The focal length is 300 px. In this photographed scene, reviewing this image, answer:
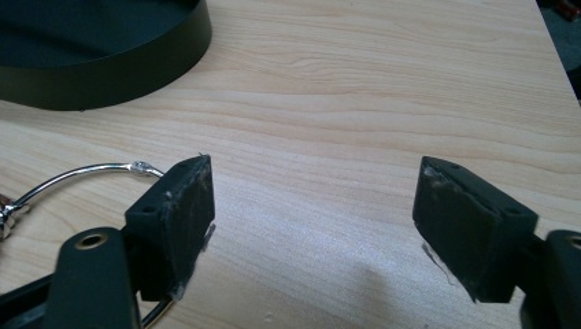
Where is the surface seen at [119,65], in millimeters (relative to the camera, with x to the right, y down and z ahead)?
(-95, -55, 166)

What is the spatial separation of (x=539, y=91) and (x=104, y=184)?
0.878 feet

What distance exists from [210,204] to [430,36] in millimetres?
224

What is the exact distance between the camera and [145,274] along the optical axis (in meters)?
0.07

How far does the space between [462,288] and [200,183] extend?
0.365 feet

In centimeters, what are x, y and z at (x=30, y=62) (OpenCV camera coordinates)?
(-18.2, -7.2, 20.8)

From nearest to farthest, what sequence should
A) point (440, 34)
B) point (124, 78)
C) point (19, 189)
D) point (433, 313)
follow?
point (433, 313) < point (19, 189) < point (124, 78) < point (440, 34)

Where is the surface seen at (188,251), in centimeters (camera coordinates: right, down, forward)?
(-2.7, 2.3, 7.8)

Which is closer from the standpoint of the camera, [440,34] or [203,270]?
[203,270]

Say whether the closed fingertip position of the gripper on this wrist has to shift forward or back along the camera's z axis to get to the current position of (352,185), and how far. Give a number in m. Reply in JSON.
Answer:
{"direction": "forward", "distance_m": 0.037}

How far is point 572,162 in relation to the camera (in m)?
0.16

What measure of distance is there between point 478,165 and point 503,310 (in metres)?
0.07

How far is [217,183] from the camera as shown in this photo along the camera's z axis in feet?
0.49

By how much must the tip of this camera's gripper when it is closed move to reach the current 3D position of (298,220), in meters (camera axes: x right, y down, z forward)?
(-0.005, 0.019, 0.026)

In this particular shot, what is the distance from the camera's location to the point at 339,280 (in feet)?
0.40

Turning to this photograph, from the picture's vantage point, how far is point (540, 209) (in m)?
0.14

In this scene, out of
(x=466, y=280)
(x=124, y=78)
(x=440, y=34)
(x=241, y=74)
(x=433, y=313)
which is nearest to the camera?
(x=466, y=280)

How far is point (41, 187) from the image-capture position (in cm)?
14.3

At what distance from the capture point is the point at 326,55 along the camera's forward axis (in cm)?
21.6

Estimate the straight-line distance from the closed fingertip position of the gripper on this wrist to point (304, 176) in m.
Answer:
0.04

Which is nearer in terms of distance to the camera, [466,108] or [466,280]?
[466,280]

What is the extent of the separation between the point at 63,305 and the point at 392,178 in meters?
0.14

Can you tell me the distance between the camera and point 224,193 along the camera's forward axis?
14.6 cm

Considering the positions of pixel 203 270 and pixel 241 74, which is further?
pixel 241 74

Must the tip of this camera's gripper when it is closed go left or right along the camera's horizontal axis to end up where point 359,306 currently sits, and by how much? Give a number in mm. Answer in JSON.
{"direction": "right", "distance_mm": 18}

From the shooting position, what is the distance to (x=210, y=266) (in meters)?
0.12

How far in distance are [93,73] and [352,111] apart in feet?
0.49
